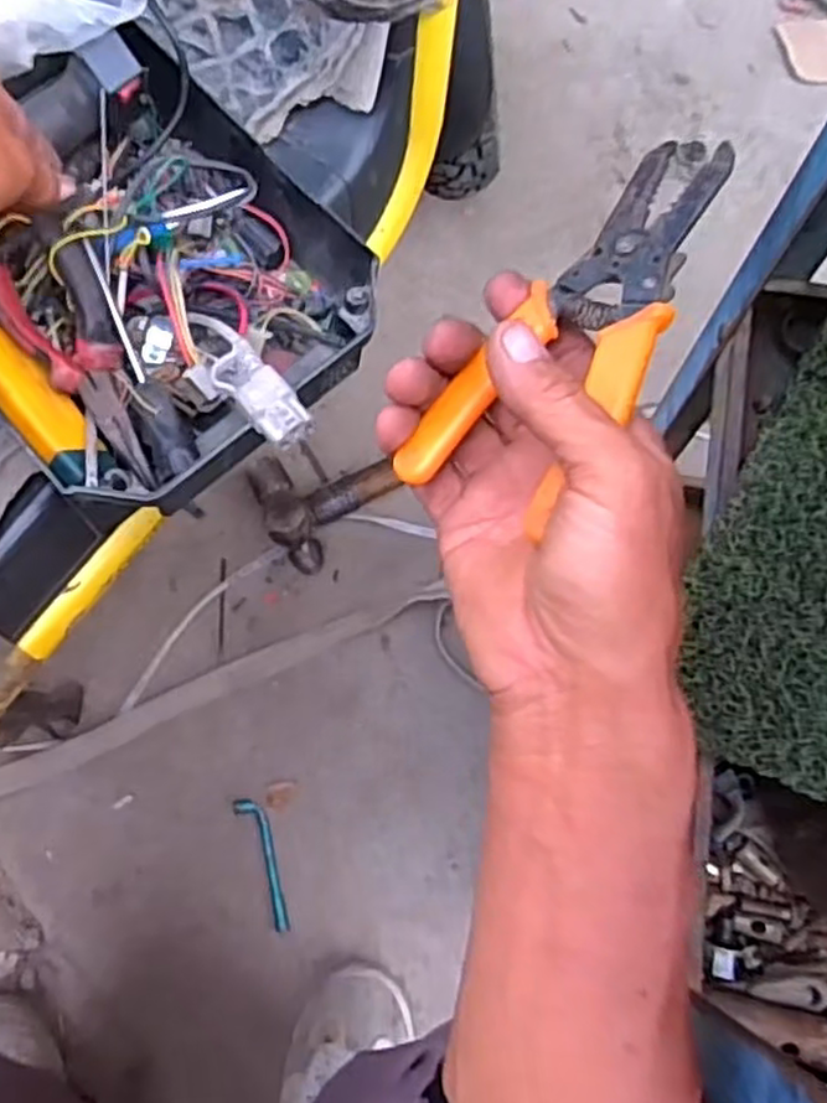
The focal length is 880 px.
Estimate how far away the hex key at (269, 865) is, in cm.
79.2
